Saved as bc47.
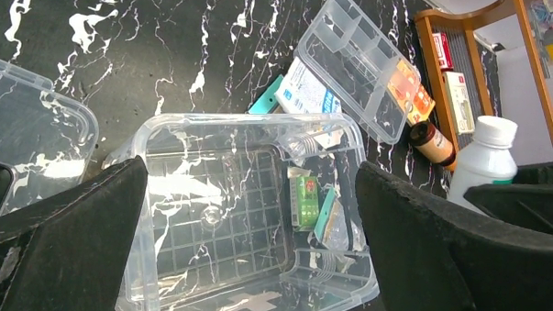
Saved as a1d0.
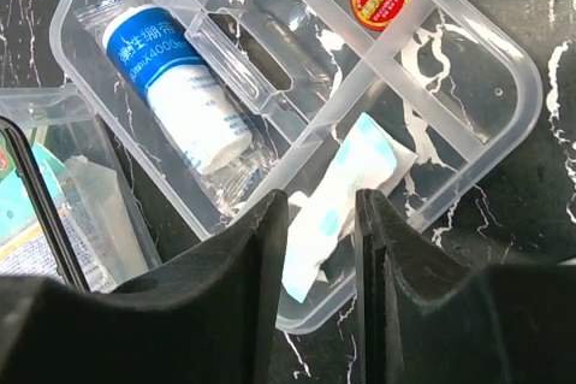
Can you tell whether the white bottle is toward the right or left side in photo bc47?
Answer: right
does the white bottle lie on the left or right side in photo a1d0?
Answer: left
